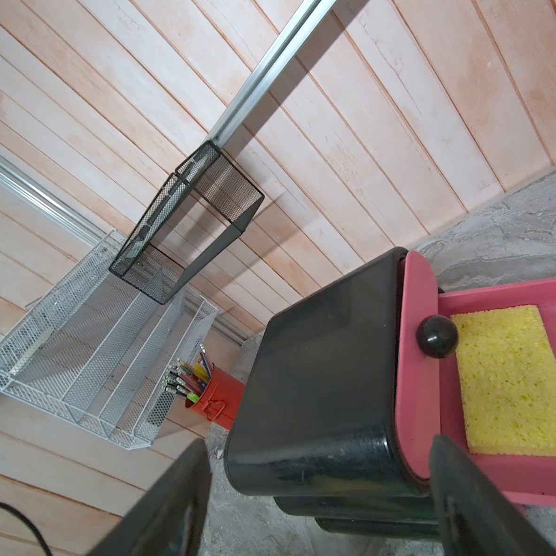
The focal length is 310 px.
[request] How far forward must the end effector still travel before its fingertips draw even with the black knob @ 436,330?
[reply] 132mm
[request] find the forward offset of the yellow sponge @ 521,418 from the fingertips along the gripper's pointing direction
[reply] 109mm
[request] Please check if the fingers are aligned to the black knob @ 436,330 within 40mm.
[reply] No
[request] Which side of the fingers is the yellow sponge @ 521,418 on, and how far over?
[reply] Right by 151mm
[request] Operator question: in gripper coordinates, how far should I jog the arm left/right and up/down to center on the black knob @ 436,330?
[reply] Right by 84mm, down by 51mm
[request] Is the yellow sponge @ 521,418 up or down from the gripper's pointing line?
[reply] Down
